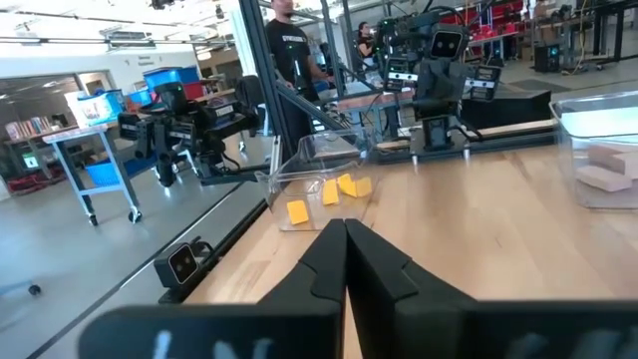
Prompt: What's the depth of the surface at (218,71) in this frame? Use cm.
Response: The depth is 500.8 cm.

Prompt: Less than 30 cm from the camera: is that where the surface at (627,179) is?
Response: No

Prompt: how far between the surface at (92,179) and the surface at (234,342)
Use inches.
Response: I get 153.6 in.

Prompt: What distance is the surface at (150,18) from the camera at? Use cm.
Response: Roughly 500.0 cm from the viewpoint.

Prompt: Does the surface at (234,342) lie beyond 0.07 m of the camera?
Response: No

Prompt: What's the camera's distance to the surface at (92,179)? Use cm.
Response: 321.0 cm from the camera.

